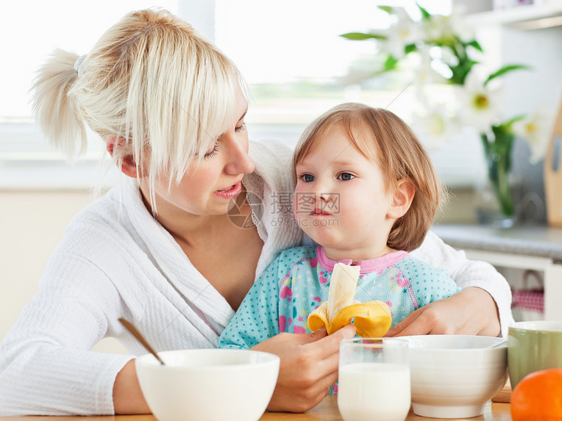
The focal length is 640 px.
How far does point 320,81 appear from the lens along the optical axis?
102 inches

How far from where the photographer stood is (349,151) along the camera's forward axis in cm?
114

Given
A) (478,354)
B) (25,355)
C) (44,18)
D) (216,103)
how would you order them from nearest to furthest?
1. (478,354)
2. (25,355)
3. (216,103)
4. (44,18)

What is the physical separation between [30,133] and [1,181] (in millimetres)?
226

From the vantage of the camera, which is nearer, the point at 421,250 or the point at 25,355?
the point at 25,355

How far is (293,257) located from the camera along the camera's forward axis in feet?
4.06

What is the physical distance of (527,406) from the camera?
65 centimetres

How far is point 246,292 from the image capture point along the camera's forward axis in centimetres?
131

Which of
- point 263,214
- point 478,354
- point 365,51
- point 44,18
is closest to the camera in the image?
point 478,354

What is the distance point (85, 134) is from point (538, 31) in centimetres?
205

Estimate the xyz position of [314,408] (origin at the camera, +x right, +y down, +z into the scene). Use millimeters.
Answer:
(41, 245, 797)

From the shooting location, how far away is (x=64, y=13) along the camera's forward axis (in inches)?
88.6

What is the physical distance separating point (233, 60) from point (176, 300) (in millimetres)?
454

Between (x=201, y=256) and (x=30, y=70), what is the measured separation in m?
1.33

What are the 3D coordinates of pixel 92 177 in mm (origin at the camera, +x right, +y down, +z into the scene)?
(-673, -118, 2298)

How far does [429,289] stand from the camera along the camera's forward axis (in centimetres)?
111

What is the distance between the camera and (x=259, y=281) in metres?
1.23

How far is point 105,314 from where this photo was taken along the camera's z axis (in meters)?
1.12

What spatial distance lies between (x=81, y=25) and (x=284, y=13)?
0.77 m

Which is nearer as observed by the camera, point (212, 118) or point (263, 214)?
point (212, 118)

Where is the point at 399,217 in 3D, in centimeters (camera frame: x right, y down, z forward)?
(23, 1, 124)

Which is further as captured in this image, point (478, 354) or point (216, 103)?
point (216, 103)

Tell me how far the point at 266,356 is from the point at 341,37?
2010 millimetres
